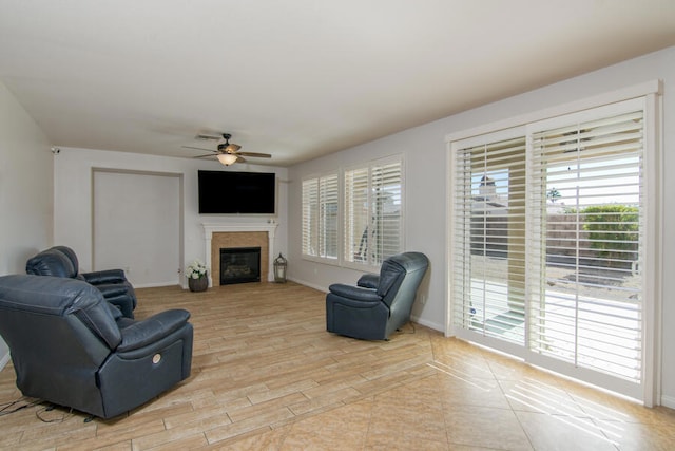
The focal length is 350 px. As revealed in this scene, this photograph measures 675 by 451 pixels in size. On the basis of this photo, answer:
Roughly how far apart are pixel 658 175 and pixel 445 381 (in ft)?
7.66

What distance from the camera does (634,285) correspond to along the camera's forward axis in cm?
275

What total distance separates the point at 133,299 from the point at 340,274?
3334 mm

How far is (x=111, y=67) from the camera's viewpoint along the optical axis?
295cm

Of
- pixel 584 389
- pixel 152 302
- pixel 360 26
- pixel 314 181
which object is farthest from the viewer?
pixel 314 181

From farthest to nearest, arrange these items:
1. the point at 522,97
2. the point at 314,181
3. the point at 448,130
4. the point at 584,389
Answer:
the point at 314,181 → the point at 448,130 → the point at 522,97 → the point at 584,389

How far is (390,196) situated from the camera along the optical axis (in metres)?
5.25

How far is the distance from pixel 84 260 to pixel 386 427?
6.35 meters

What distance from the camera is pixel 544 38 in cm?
248

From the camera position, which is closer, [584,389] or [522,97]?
[584,389]

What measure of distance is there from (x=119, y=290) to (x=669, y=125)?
18.8 ft

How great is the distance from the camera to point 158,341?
268cm

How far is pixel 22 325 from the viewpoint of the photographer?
231 centimetres

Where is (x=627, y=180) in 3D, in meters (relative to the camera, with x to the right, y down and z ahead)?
(2.31, -0.36, 2.79)

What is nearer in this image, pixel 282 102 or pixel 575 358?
pixel 575 358

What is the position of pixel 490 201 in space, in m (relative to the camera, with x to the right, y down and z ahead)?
(1.69, -0.27, 3.85)

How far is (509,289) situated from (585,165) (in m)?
1.39

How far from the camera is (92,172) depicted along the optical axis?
21.4ft

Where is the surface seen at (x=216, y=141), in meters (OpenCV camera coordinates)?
(-1.97, -1.38, 5.71)

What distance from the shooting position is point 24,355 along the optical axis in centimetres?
251

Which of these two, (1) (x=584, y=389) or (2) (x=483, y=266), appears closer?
(1) (x=584, y=389)

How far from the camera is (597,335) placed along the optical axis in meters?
2.93

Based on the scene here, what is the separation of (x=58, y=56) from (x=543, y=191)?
4.31 m
